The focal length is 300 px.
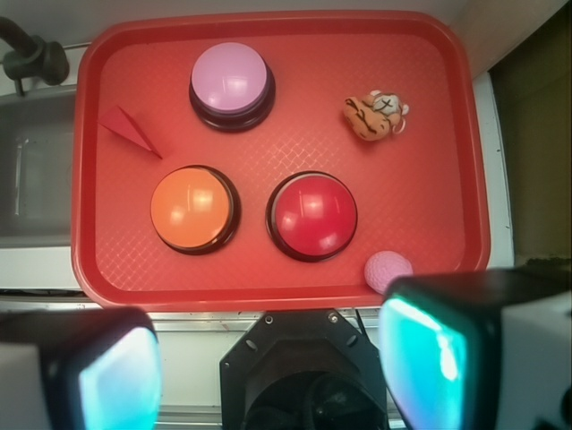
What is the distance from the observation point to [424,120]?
1.063 ft

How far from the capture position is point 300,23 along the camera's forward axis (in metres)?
0.318

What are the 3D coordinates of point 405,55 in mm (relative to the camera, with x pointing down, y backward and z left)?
(-181, -331, -136)

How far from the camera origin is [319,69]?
324mm

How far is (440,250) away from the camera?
1.021 feet

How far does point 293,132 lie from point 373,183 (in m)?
0.101

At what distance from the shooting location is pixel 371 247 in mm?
308

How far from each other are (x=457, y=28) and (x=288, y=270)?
0.339 meters

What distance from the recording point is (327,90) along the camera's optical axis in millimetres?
322

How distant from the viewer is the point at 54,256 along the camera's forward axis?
303 millimetres

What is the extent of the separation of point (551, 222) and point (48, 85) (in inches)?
22.71

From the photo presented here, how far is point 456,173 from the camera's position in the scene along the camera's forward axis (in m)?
0.321

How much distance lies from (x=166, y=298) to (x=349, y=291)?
7.24 inches

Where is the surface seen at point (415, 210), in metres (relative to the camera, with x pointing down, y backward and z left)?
(-0.005, -0.314, -0.137)

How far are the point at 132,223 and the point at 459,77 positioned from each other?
1.281 feet

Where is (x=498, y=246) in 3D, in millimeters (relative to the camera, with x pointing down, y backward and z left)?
(35, -321, -235)

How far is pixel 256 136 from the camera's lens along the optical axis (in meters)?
0.313

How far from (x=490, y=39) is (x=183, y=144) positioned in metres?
0.340
